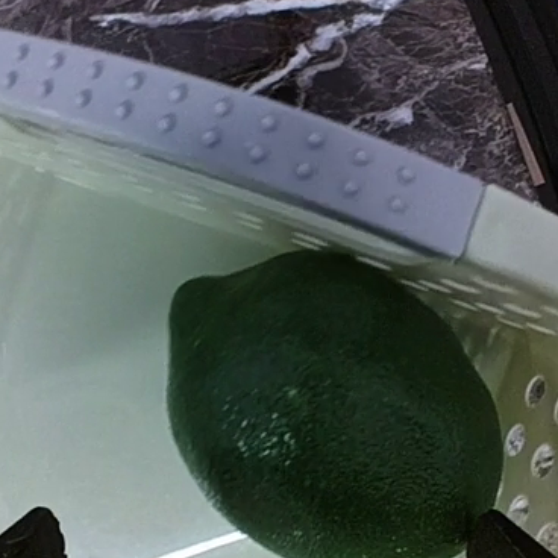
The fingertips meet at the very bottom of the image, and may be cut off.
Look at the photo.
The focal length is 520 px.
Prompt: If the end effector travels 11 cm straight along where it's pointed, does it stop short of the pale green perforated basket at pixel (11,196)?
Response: No.

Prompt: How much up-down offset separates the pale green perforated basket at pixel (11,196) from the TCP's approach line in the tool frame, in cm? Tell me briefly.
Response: Looks like 4.8 cm up.

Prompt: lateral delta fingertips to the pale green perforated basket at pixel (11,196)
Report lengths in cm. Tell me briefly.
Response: Probably 7.9 cm left.

